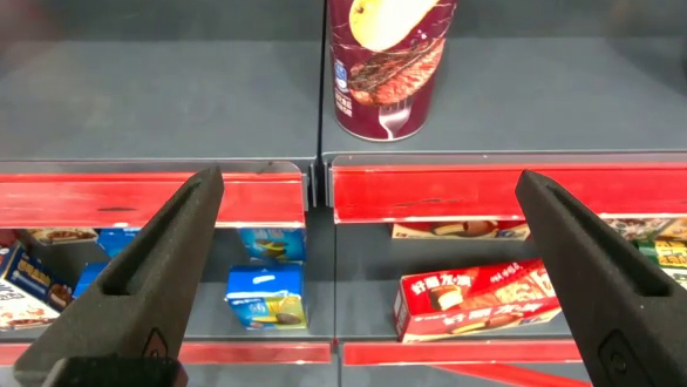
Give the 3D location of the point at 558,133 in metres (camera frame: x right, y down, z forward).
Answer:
(0.145, -0.041, 0.257)

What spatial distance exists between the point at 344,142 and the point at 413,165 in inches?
1.91

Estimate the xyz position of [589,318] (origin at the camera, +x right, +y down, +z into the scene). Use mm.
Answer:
(57, 29, 89)

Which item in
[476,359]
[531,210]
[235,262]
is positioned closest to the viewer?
[531,210]

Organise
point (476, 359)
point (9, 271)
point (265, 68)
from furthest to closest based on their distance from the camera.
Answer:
point (476, 359), point (9, 271), point (265, 68)

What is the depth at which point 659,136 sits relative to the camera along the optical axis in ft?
0.827

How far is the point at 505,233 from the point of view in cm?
67.6

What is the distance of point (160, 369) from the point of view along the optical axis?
6.1 centimetres

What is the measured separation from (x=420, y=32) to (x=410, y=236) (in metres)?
0.535

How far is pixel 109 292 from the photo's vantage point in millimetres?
77

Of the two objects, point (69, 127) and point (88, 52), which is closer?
point (69, 127)

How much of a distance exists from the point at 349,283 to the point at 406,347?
0.136m

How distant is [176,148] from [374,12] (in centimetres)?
15.9

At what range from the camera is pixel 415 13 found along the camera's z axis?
0.614 feet

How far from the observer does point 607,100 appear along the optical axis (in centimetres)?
27.4

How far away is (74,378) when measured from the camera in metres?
0.059

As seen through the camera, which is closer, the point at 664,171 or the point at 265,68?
the point at 664,171

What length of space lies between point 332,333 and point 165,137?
442 mm

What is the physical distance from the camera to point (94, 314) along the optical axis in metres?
0.071

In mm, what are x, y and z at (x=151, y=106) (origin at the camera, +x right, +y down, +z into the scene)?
(-143, -65, 287)

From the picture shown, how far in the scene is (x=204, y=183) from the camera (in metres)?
0.110

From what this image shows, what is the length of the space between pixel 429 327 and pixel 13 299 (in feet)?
1.899

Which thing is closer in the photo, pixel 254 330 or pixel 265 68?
pixel 265 68
